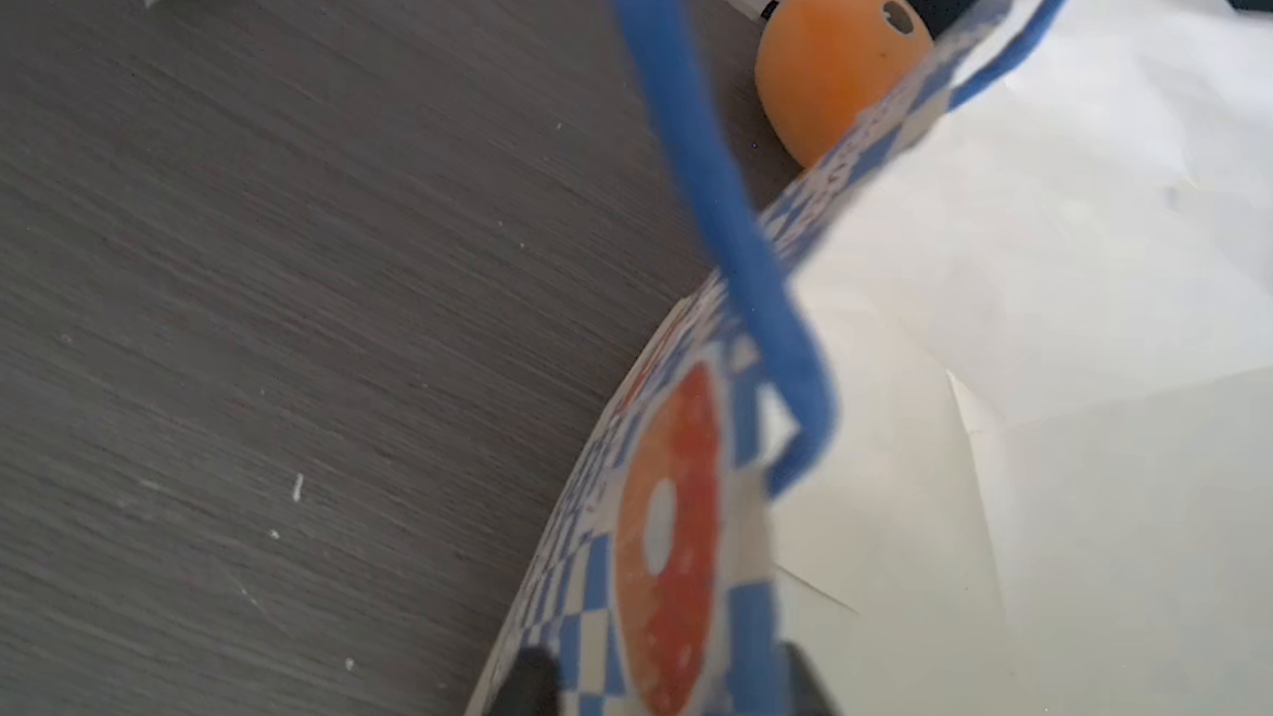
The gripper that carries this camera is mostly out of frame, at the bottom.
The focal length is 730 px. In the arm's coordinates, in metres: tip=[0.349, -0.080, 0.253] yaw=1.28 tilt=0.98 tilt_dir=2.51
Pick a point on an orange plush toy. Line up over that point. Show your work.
Orange plush toy: at (841, 71)
Spot straight below the gripper: (384, 656)
Offset right in the image ≈ 0.188 m
Offset up in the image ≈ 0.267 m
Image right, in the arm's axes = (cos(yaw), sin(yaw)) = (cos(1.28), sin(1.28)) = (0.287, 0.958)
Image up, in the arm's axes = (-sin(yaw), cos(yaw)) = (-0.958, 0.287)
Move = offset right × image right + offset up × image up = 0.188 × (0.287, 0.958) + 0.267 × (-0.958, 0.287) = (-0.202, 0.257) m
Goal = tip + move = (0.349, -0.080) + (-0.202, 0.257) = (0.147, 0.177) m
Length of the move = √((-0.202)² + 0.257²) = 0.327 m
Lined up already (within 0.02 m)? 0.327 ≥ 0.02, so no
